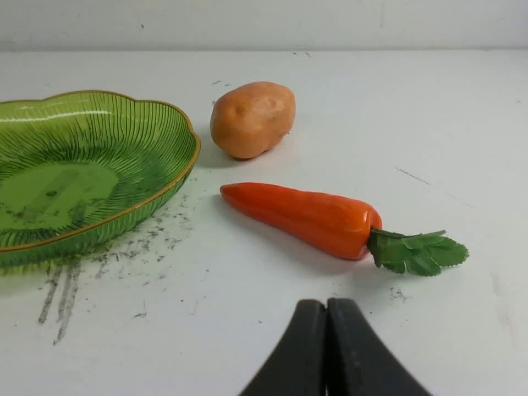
How far is the green plate from me, looking through this camera? No need to be exact. Answer: About 18 in from the camera.
For the potato, is its width over 4.7 in? Return a boolean. Answer: False
Depth estimate for the potato, please. No need to be exact. Answer: 17 in.
